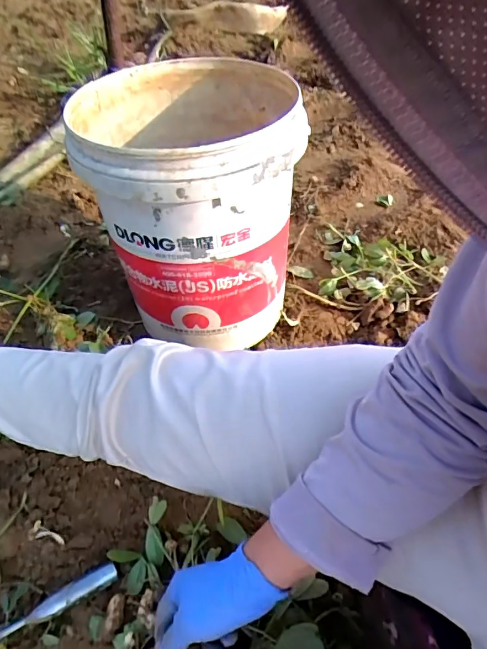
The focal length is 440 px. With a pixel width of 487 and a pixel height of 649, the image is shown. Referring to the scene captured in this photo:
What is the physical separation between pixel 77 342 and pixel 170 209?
1.100 feet

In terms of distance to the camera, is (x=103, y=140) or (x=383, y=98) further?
(x=103, y=140)

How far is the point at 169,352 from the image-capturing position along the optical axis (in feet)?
1.51

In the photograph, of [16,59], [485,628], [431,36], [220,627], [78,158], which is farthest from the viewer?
[16,59]

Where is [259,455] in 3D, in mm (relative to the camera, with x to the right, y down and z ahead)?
(15, 117, 395)

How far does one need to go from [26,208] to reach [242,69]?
0.53 meters

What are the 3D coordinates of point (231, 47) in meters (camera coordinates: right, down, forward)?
(-0.042, -0.977, 1.556)

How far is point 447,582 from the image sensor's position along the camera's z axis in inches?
13.22

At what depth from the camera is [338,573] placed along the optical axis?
32.4cm

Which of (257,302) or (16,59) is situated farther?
(16,59)

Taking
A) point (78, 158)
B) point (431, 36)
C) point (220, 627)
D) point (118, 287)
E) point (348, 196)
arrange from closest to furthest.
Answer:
point (431, 36), point (220, 627), point (78, 158), point (118, 287), point (348, 196)

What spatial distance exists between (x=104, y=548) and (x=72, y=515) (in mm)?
65

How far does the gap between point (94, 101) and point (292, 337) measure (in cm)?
47.8

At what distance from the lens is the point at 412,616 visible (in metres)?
0.39

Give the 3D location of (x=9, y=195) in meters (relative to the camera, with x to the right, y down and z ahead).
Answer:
(-0.490, -0.269, 0.921)

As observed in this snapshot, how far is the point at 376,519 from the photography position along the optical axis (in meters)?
0.32

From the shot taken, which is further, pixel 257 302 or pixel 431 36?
pixel 257 302

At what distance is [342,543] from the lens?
1.064ft

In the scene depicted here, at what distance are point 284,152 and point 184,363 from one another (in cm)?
27.5

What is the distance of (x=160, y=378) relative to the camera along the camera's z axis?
17.08 inches

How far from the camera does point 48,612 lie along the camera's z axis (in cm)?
48.0

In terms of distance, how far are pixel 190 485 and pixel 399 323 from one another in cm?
49.3

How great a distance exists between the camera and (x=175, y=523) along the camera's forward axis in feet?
1.83
